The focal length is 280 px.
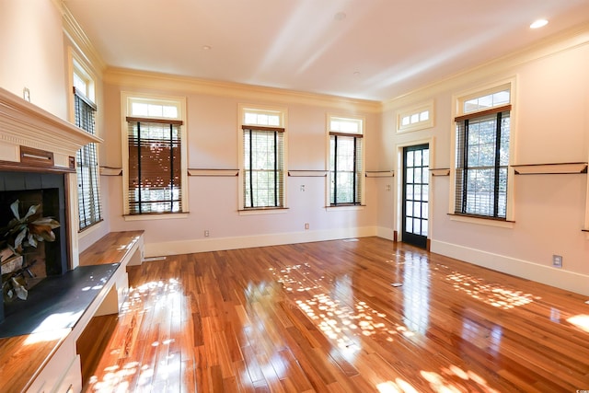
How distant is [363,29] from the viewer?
314cm

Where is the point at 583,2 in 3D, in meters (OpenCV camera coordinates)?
(2.69, -1.81, 2.63)

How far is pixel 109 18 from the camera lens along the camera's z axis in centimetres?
293

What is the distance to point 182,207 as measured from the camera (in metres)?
4.77

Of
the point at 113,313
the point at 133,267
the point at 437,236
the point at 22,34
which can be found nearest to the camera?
the point at 22,34

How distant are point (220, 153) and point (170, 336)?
3282mm

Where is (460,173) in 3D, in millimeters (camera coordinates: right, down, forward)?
(2636, -365, 4473)

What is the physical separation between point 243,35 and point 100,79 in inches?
94.7

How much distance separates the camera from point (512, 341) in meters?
2.20

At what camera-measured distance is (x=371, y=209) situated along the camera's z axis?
20.5ft

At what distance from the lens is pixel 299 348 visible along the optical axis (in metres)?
2.13

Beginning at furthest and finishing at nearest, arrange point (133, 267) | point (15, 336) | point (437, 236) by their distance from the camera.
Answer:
point (437, 236) > point (133, 267) > point (15, 336)

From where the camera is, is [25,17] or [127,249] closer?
[25,17]

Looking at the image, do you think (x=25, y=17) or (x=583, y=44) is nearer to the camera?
(x=25, y=17)

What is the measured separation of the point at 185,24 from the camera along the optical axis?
3.03 metres

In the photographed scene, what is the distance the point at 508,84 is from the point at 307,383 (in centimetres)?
437

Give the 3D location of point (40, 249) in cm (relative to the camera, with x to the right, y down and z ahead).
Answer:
(-209, 44, 232)

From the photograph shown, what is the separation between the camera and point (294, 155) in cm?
548

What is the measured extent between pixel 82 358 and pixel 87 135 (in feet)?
5.83

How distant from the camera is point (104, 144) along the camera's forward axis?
425cm

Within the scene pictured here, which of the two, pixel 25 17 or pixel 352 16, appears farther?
pixel 352 16

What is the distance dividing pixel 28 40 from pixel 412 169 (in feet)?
18.1

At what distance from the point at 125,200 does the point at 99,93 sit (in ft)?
5.22
